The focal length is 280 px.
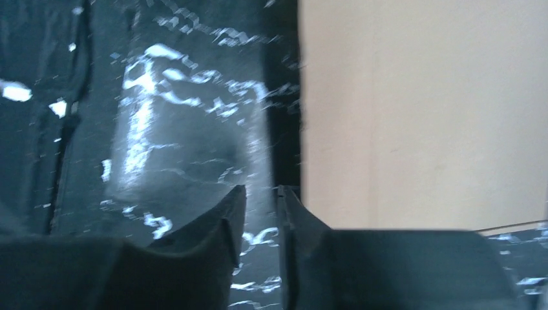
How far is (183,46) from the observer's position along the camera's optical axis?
0.736ft

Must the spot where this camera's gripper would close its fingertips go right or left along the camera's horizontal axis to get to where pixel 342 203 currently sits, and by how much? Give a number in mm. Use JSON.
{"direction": "right", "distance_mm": 58}

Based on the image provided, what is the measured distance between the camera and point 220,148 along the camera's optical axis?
0.801ft

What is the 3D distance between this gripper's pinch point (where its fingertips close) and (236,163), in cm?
10.4

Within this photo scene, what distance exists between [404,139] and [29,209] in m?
0.299

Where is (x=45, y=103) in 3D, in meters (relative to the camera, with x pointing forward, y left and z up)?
(0.212, 0.176, 0.042)

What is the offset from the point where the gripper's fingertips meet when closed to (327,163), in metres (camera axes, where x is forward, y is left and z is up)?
(0.049, -0.046, 0.013)

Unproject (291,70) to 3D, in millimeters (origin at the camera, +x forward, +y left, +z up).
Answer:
(246, -15, 77)

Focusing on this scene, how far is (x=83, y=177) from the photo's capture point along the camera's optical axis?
0.226 meters

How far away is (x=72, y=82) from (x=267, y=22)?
0.162 meters

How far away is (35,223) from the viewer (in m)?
0.224

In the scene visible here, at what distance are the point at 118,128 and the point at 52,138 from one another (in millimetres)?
51

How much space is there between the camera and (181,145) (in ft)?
0.776

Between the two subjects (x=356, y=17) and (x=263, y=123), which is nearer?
(x=356, y=17)

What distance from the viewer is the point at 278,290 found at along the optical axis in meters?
0.280

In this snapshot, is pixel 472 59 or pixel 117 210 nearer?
pixel 472 59

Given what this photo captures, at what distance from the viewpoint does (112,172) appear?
0.750ft

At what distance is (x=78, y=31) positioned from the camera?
210 mm

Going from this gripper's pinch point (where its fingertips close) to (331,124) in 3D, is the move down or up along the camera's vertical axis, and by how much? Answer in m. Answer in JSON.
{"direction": "up", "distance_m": 0.041}

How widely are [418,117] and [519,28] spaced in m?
0.110

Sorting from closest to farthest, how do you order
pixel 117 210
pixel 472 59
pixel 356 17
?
pixel 356 17 < pixel 472 59 < pixel 117 210

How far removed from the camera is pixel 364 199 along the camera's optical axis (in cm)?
21.0

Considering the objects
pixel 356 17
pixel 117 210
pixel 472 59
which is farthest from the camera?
pixel 117 210

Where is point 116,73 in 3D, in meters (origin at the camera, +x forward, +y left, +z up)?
(0.220, 0.125, 0.066)

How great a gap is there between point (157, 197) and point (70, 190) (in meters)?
0.068

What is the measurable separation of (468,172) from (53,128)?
33.5 cm

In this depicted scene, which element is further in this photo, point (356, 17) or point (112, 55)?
point (112, 55)
